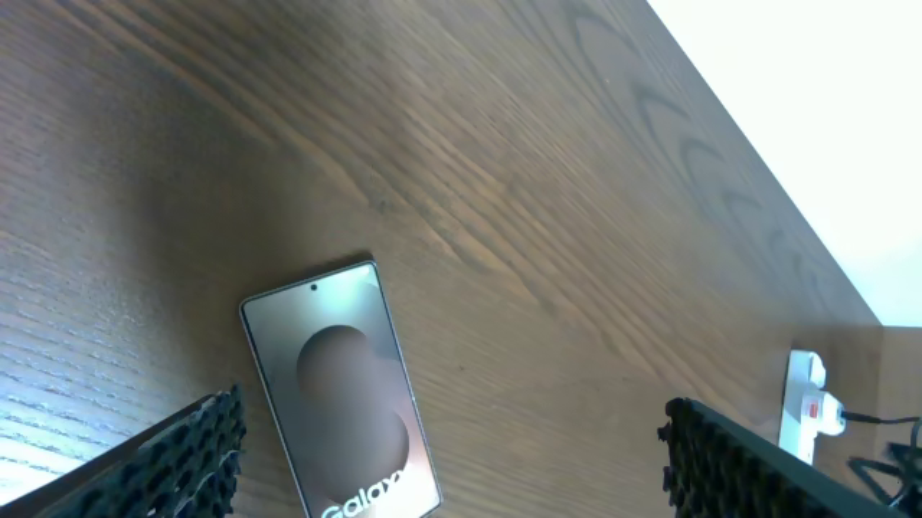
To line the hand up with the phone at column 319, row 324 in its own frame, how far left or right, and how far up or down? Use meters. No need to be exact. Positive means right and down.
[-0.08, 0.07]

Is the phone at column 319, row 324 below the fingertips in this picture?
no

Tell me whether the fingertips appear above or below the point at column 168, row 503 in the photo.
above

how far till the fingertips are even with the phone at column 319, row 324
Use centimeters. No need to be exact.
14

